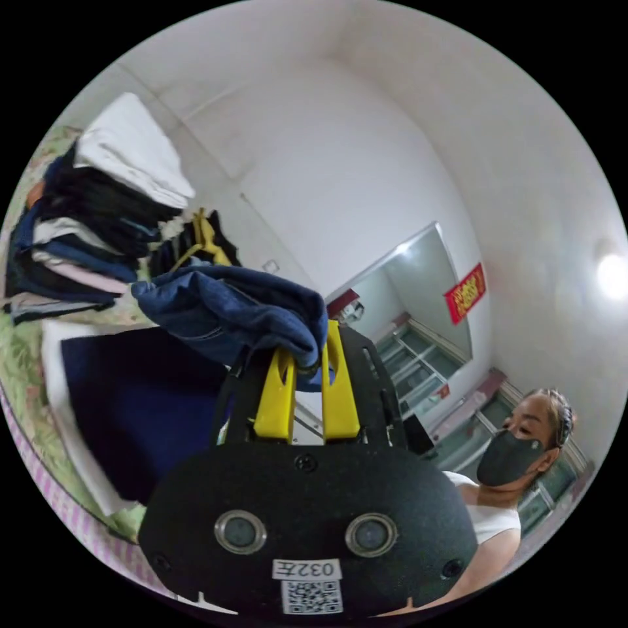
The camera is separated from the spot at pixel (246, 413) by 0.066 metres.
The camera is separated from the spot at pixel (448, 202) by 1.185 metres.
The camera is separated from the spot at pixel (445, 207) by 1.208 metres.
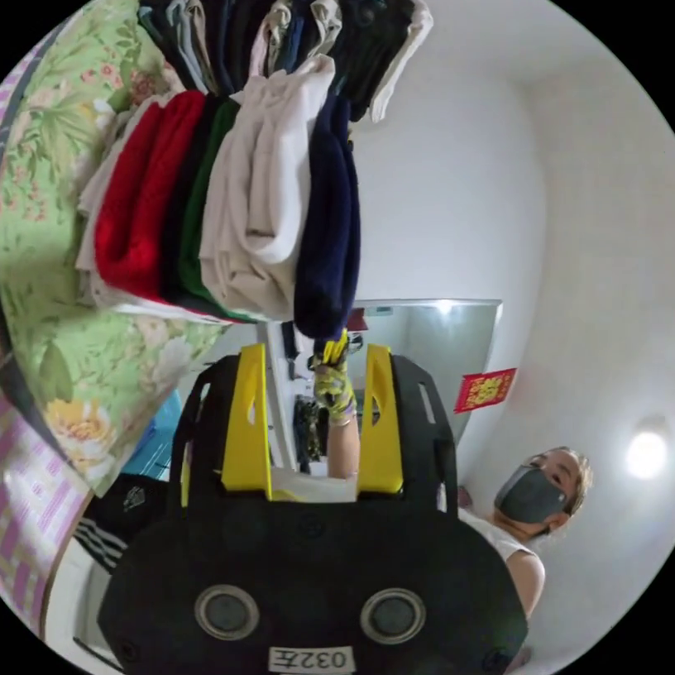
The camera is separated from the spot at pixel (503, 465) by 1.852 metres.
The camera is separated from the spot at pixel (522, 272) by 1.559 metres.
The camera is separated from the spot at pixel (526, 311) by 1.675 metres.
